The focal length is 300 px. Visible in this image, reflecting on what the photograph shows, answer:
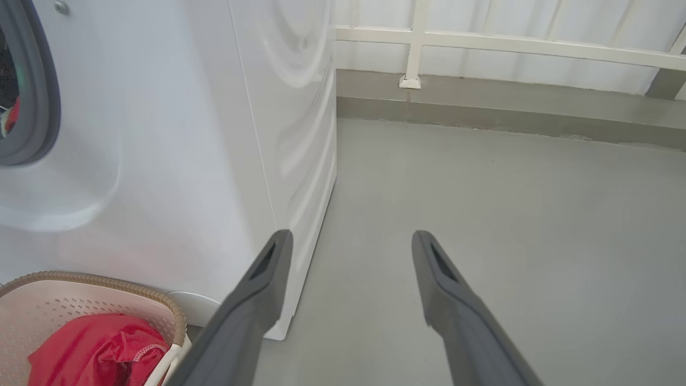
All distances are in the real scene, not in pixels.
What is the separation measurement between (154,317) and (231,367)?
16.90 inches

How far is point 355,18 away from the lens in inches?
42.96

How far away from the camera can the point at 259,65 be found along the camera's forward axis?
0.270 meters

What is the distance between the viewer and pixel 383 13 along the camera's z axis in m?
1.078

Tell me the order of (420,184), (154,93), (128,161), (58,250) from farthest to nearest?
(420,184) → (58,250) → (128,161) → (154,93)

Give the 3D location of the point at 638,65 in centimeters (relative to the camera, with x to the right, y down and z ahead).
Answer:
(107.4, -46.5, 107.8)

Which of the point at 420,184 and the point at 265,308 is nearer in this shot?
the point at 265,308

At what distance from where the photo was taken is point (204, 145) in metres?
0.228

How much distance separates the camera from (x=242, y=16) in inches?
9.16

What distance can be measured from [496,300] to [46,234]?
0.686 m

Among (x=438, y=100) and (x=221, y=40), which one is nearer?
(x=221, y=40)

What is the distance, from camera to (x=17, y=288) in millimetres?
385

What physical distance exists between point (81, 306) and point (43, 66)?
1.228ft

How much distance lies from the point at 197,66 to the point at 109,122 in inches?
4.84

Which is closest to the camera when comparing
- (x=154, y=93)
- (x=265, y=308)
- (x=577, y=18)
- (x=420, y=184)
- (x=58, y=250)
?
(x=265, y=308)

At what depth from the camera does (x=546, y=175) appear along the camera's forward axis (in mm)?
842

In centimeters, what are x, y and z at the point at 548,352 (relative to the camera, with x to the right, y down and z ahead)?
(33.5, 26.0, 46.5)

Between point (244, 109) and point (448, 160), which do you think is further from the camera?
point (448, 160)

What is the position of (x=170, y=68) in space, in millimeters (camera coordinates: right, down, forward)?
(-110, -79, 194)

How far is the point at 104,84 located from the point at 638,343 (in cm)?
79.9

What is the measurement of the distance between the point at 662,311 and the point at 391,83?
97.9cm

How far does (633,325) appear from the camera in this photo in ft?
1.635

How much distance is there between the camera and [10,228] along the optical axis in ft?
1.174
